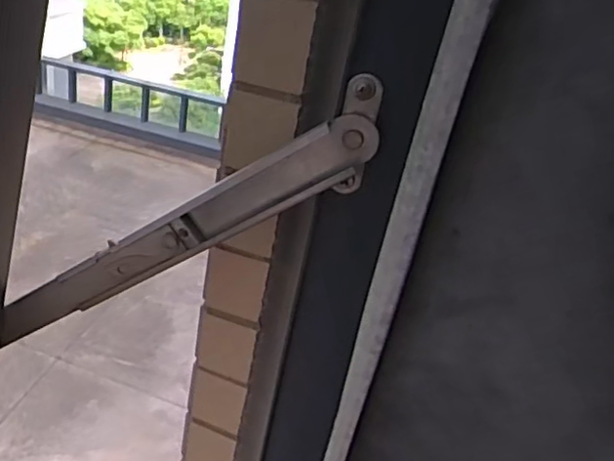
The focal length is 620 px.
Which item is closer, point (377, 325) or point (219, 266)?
point (377, 325)

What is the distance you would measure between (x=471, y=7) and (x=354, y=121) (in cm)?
7.0

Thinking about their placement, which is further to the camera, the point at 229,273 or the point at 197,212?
the point at 229,273

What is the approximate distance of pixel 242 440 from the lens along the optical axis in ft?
1.402

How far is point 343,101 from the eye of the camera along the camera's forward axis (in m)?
0.287

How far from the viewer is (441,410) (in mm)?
374

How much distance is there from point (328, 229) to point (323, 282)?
0.030 meters

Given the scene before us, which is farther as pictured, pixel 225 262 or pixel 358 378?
pixel 225 262

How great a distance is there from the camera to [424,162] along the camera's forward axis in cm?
27.3

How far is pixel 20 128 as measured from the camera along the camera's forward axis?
1.012 ft

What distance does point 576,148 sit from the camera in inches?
11.74

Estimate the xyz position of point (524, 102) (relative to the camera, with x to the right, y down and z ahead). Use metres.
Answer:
(0.097, -0.059, 0.296)

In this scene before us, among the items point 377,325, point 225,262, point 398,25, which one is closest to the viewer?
point 398,25

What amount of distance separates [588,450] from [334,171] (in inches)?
8.16

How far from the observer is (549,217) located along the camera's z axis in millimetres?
308

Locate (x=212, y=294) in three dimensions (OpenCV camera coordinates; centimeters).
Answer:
(-6.0, 4.0, 38.4)

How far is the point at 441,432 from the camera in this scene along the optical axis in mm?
382

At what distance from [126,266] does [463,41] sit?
21.3 cm

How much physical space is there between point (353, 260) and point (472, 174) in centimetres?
7.1

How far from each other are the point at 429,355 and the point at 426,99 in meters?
0.153

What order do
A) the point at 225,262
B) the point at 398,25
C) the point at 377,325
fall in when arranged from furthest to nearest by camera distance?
the point at 225,262 → the point at 377,325 → the point at 398,25

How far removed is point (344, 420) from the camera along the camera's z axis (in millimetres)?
349

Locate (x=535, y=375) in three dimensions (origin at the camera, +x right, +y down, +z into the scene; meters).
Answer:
(0.116, 0.075, 0.344)
